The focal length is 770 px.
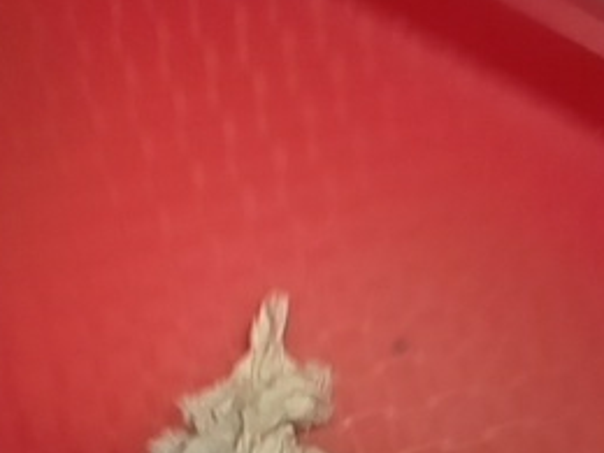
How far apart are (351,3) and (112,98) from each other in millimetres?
63

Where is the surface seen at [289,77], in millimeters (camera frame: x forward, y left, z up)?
(189, 3, 35)

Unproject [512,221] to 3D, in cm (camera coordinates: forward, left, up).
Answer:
(18.2, -4.9, 0.1)

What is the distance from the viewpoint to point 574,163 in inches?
7.38

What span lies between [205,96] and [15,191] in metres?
0.05

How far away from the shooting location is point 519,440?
16.6cm

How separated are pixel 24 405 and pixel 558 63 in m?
0.14

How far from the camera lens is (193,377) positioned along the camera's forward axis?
16.5 centimetres

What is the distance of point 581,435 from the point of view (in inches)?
6.57

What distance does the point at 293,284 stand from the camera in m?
0.17

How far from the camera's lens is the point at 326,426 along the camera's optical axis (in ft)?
0.54

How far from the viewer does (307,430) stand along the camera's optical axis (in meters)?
0.16

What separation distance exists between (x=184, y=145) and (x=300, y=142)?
2.7 cm

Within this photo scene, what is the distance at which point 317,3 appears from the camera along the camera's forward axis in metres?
0.20

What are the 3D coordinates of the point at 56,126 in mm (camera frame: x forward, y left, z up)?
(181, 57, 24)

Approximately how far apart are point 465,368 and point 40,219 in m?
0.10

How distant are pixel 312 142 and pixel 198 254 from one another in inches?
1.49

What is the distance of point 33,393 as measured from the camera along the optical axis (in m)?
0.16
